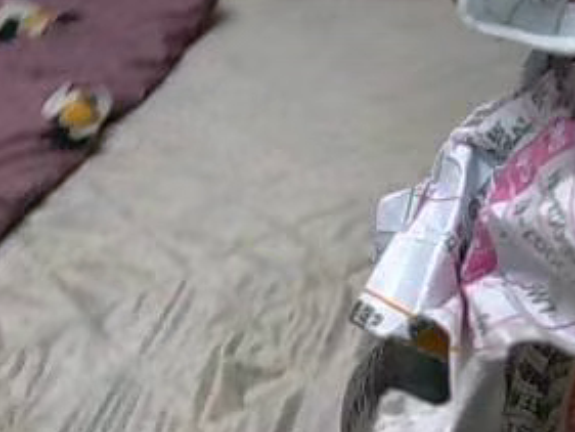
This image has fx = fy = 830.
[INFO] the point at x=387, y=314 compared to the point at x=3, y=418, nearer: The point at x=387, y=314
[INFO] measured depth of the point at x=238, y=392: 0.618 m
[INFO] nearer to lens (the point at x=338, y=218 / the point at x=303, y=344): The point at x=303, y=344
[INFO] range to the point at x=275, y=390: 0.614 m
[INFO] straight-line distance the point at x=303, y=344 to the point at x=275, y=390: 0.053 m
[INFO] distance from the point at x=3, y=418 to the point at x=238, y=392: 0.170 m
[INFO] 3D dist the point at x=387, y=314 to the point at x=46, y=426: 0.595 m
